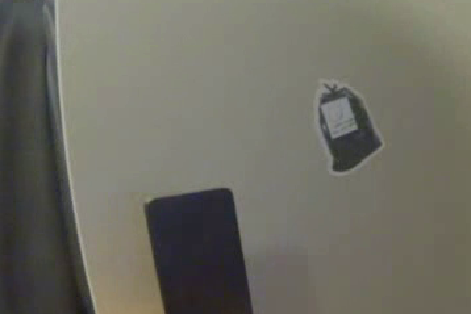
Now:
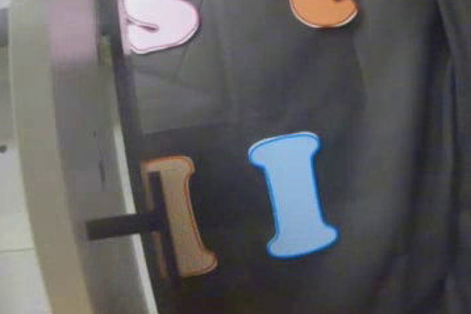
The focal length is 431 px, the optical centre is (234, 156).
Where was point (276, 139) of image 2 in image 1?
out of view
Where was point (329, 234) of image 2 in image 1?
out of view
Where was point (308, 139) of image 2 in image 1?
out of view
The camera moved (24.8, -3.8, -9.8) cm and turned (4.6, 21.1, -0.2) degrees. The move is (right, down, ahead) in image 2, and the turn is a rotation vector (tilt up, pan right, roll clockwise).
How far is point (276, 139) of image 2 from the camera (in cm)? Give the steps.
Match in image 1: out of view, so can't triangulate
Estimated depth ≈ 93.7 cm
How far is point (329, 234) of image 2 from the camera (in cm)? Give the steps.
Match in image 1: out of view, so can't triangulate
Estimated depth ≈ 92.2 cm
